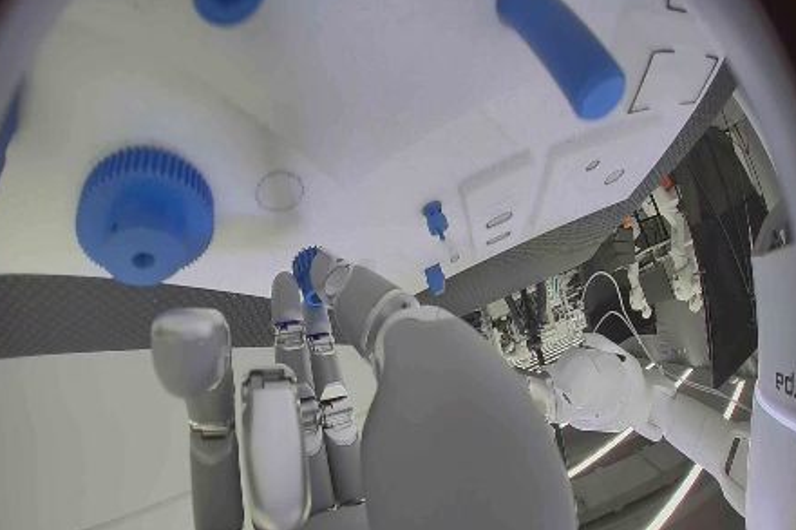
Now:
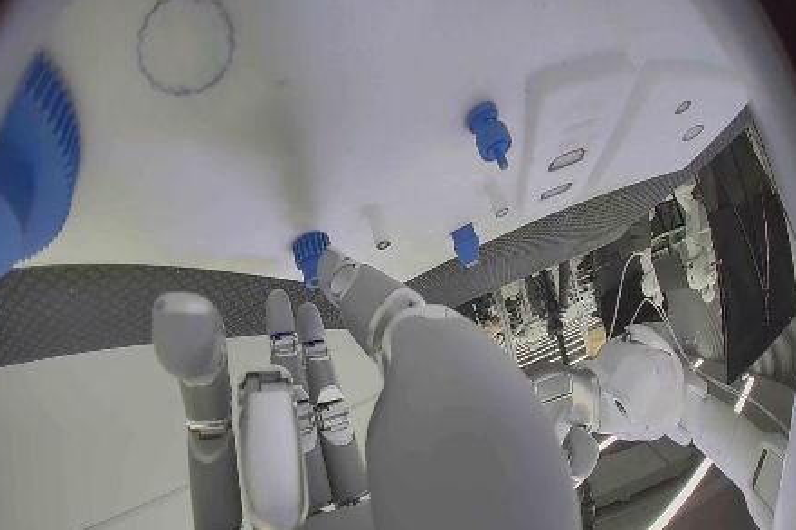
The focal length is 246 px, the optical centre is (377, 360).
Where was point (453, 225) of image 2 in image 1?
[425, 265]
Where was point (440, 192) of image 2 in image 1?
[411, 248]
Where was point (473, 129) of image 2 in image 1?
[426, 216]
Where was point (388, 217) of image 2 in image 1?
[376, 265]
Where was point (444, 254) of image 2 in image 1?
[419, 285]
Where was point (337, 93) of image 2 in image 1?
[348, 211]
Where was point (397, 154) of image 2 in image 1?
[381, 233]
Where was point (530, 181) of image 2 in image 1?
[474, 236]
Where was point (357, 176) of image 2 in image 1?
[357, 245]
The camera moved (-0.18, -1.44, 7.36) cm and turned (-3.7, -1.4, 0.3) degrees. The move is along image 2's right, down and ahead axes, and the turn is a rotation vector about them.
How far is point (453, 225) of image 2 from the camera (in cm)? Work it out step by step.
Same point in image 1: (425, 265)
Lens distortion: too large to triangulate
Depth ≈ 17.3 cm
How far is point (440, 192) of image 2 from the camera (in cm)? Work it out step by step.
Same point in image 1: (411, 248)
Lens distortion: too large to triangulate
Depth ≈ 12.7 cm
